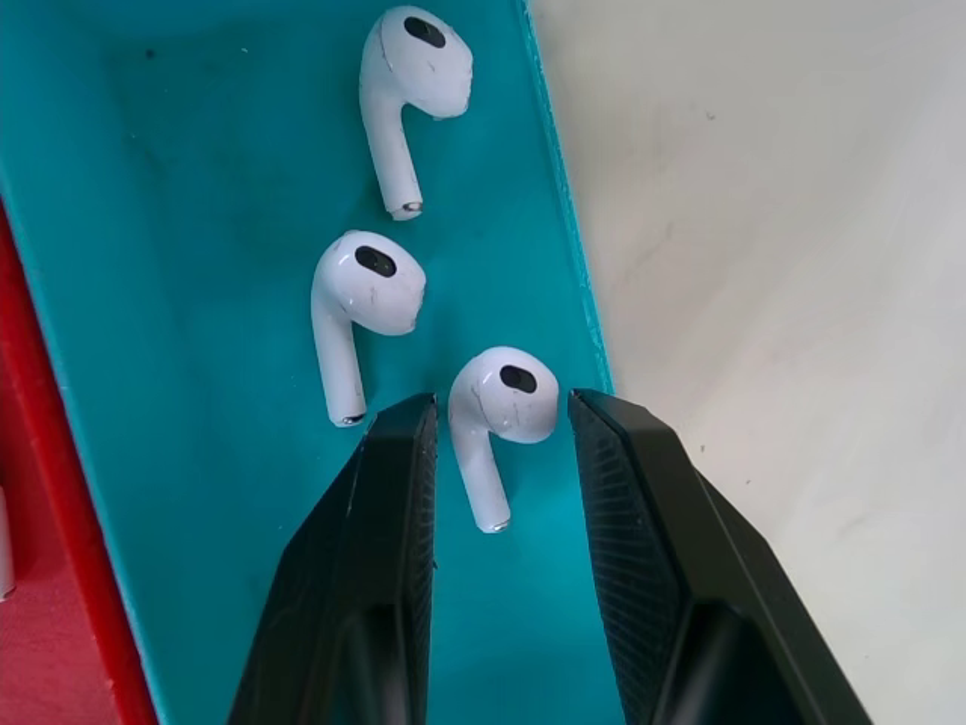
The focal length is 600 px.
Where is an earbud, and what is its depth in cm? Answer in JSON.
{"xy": [507, 401], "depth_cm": 10.3}
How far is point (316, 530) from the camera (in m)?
0.067
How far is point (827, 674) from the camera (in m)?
0.056
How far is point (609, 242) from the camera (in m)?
0.120
